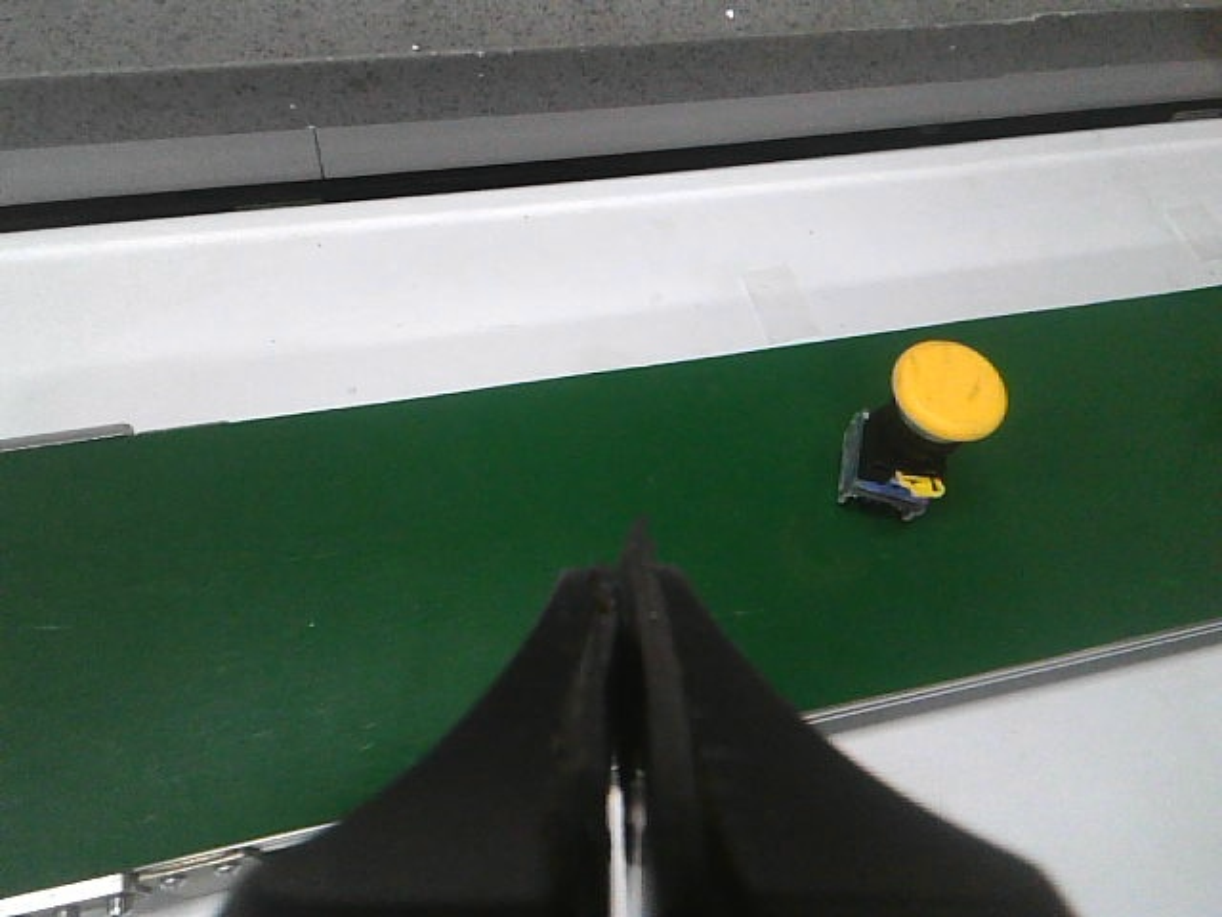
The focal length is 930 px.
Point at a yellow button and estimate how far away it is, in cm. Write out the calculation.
Location: (948, 390)
Edges: (894, 390), (1005, 390)
Size in pixels = 1005 - 894 = 111 px
Physical size ≈ 3.6 cm
Distance from the camera = focal length × physical size / size in pixels = 930 × 3.6 / 111 = 30.2 cm
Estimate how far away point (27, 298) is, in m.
0.442
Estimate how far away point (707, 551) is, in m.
0.353
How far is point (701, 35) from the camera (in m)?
0.456
